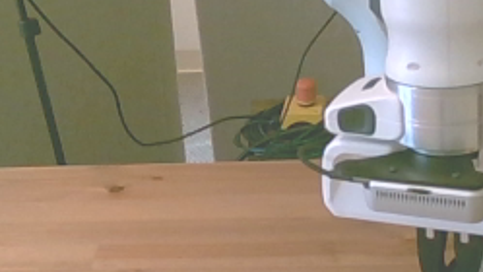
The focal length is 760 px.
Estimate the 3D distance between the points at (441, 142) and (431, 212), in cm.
7.6
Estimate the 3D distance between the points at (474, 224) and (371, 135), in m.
0.103
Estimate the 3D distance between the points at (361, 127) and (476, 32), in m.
0.109
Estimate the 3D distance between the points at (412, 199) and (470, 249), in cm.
6.1
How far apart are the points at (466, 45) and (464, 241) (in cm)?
16.4
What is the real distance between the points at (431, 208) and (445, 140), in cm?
7.5
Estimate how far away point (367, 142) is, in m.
0.563
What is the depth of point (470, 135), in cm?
51.5
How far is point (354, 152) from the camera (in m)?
0.580
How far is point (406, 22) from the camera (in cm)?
48.9
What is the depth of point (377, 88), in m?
0.564
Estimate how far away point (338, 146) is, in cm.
57.8
